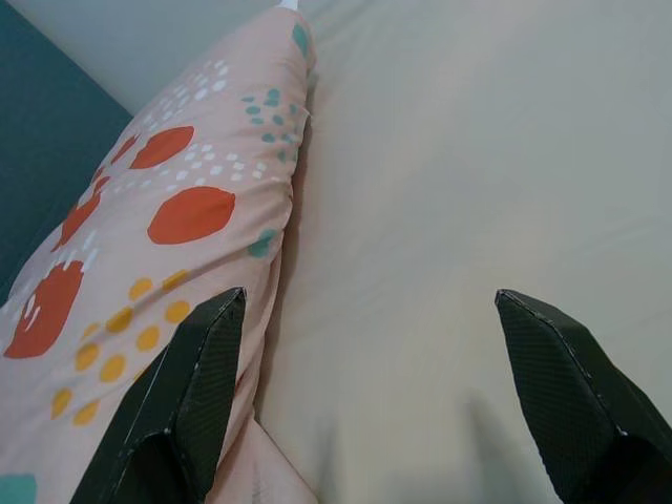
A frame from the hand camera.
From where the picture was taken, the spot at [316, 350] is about 26.2 centimeters away.
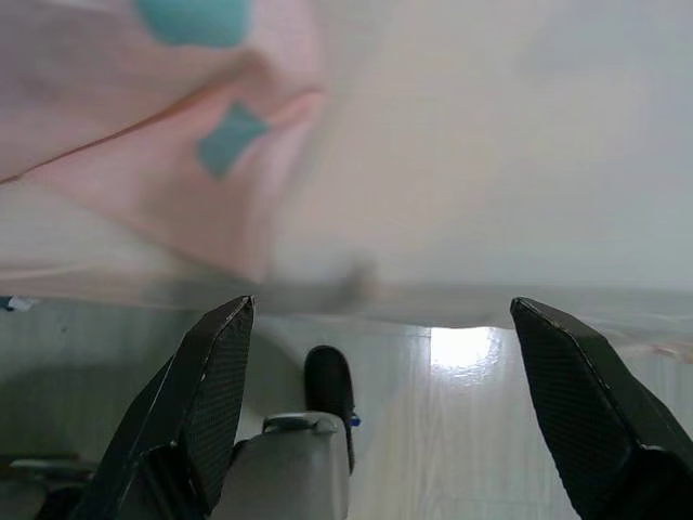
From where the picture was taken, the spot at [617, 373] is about 7.7 centimeters away.
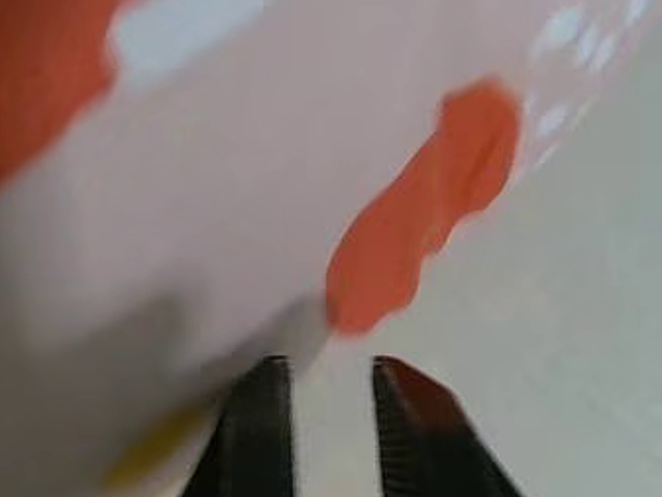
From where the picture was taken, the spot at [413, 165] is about 12.0 centimeters away.
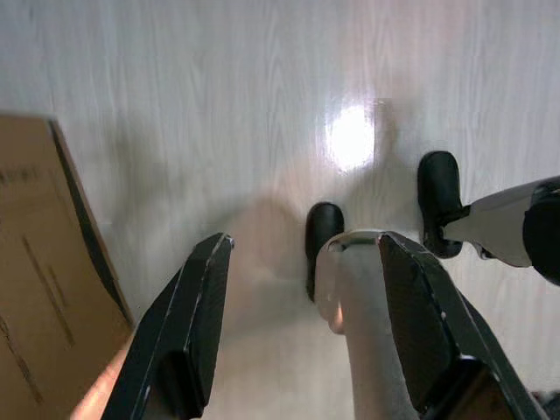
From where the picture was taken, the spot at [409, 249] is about 9.4 centimeters away.
